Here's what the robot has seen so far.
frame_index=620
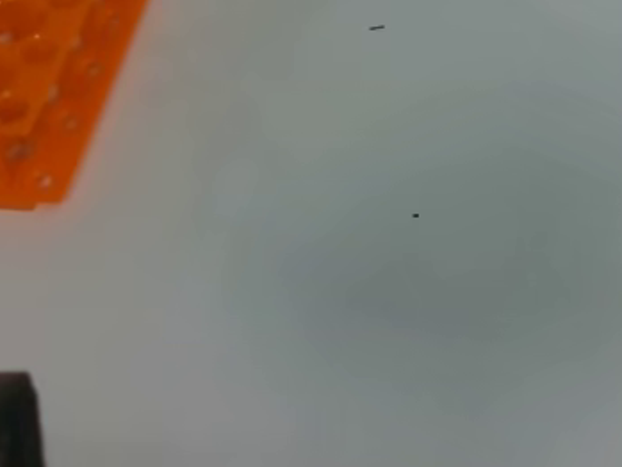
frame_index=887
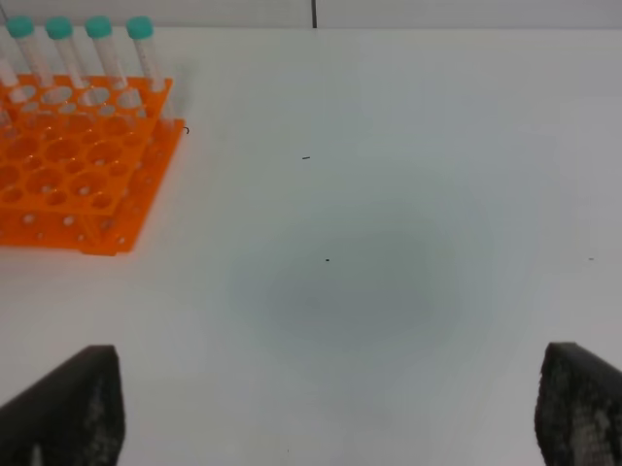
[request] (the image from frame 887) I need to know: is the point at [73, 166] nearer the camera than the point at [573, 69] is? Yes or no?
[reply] Yes
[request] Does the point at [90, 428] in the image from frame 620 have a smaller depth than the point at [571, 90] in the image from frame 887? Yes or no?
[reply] Yes
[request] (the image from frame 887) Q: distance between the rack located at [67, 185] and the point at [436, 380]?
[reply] Around 306 mm
